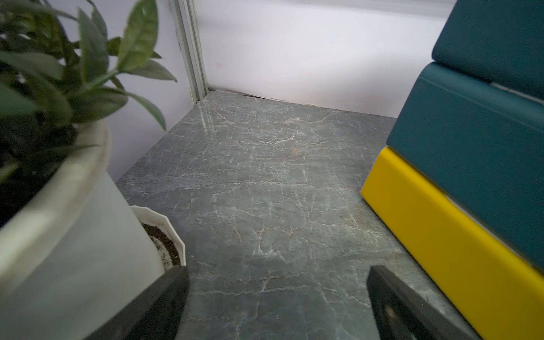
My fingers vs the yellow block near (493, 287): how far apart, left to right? 15.4 cm to the right, roughly.
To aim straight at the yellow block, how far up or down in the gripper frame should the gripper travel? 4.3 cm down in the tool frame.
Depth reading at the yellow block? Roughly 13.4 cm from the viewpoint.
